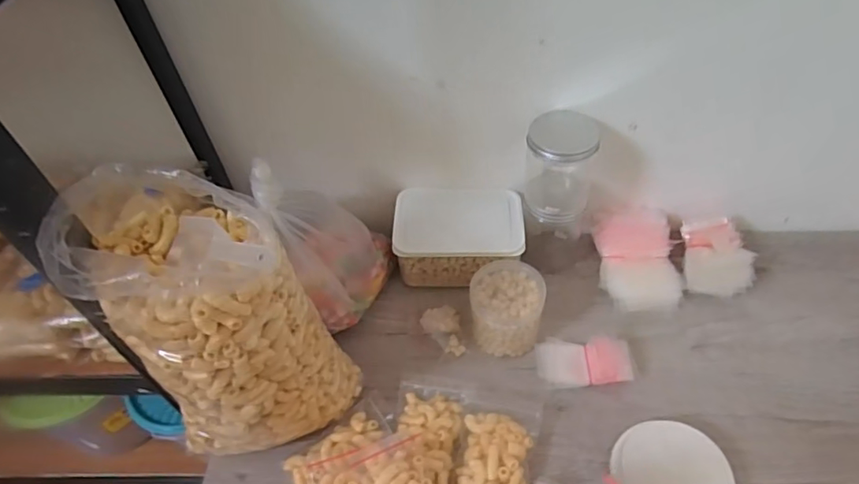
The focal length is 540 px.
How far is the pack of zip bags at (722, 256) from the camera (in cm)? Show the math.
Edge pixels: (719, 217), (719, 296)
Actual size ≈ 11.5 cm
Apparent size = 296 − 217 = 79 px
Depth = focal length × actual size ÷ apparent size = 540 × 11.5 ÷ 79 = 78.6 cm
